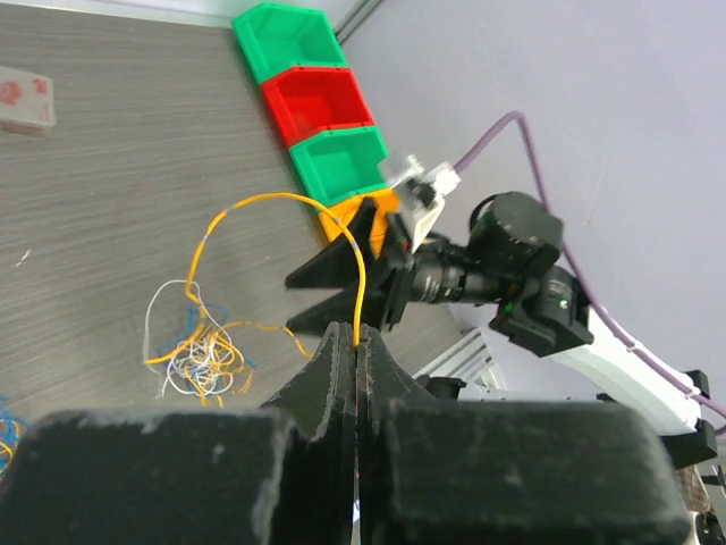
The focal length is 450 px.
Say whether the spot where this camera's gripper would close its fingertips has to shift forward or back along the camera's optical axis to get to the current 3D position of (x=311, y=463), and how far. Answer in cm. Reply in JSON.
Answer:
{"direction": "back", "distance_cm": 10.2}

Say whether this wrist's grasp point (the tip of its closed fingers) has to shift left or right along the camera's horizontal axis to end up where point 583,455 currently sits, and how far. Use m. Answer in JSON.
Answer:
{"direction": "right", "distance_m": 0.019}

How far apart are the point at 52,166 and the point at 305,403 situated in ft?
2.01

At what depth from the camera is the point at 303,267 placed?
43.7cm

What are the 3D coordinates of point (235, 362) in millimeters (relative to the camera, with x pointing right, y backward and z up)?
(-179, -617, -122)

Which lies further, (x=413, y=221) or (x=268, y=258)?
(x=268, y=258)

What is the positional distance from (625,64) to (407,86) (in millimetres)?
410

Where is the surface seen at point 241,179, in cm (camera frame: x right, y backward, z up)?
(-19.6, -70.9, 15.1)

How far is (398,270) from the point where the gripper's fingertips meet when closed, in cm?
20.6

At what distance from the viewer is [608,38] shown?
68.4 cm

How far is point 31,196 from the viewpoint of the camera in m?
0.52

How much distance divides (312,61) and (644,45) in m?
0.53

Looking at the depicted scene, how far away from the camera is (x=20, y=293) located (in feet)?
1.59

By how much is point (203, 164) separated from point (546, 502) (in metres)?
0.72

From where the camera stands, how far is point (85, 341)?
1.672 ft

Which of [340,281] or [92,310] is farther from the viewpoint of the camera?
[92,310]

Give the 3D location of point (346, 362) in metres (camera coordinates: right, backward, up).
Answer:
(-0.004, -0.104, -0.020)

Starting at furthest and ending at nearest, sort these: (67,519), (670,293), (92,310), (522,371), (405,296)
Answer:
(522,371), (670,293), (92,310), (405,296), (67,519)

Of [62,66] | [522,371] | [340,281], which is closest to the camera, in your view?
[340,281]

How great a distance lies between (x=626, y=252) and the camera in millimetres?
752

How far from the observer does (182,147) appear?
658 mm

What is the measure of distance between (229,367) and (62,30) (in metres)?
0.51

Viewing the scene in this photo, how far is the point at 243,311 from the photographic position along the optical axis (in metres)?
0.65

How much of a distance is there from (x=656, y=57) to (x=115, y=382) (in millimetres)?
863

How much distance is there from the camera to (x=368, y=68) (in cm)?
98.7

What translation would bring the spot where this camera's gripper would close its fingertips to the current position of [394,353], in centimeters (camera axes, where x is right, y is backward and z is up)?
(5.8, -66.5, -12.5)

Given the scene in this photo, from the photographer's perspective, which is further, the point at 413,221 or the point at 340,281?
the point at 340,281
